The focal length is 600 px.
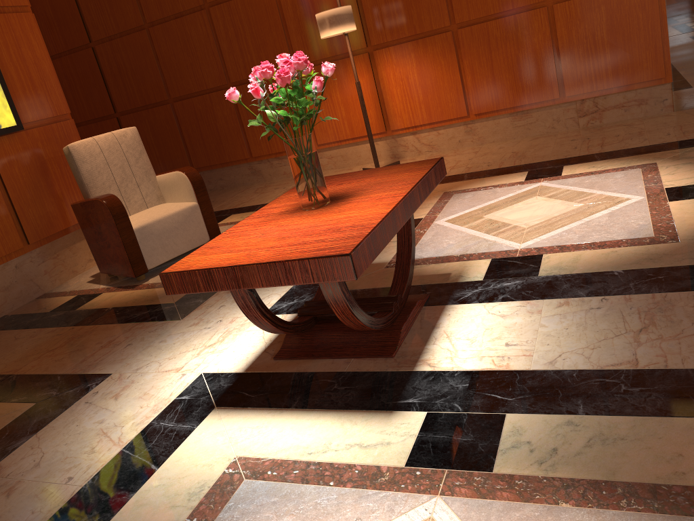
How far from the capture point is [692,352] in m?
1.78

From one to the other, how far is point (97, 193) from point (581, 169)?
3.29 meters

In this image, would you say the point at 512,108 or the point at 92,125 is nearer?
the point at 512,108

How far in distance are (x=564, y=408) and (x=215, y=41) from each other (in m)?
5.48

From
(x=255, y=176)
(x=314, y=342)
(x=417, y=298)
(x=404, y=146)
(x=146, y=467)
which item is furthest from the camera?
(x=255, y=176)

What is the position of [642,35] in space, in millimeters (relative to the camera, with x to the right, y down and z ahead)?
(2327, -1582, 4735)

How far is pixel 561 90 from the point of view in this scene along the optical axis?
511 cm

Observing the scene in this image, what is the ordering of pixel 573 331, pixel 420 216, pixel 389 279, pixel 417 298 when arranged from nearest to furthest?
pixel 573 331
pixel 417 298
pixel 389 279
pixel 420 216

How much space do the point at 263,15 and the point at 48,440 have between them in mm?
4642

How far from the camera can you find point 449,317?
7.85 feet

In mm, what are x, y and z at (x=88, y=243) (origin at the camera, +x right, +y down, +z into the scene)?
(-1818, 47, 4223)

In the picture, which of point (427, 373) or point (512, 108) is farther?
point (512, 108)

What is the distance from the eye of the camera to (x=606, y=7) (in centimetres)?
476

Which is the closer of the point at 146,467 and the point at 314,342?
the point at 146,467

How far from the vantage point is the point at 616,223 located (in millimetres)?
2895

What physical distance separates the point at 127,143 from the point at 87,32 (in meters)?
3.13

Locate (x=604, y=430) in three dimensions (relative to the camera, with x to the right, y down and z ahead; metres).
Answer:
(0.67, 0.50, 1.56)

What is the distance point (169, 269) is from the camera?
204cm

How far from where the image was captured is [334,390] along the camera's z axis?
6.82 feet

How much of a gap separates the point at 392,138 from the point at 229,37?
1950mm

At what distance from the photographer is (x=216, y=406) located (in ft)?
7.13

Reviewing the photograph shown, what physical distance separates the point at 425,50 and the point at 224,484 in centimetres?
450

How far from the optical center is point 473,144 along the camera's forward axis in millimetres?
5587
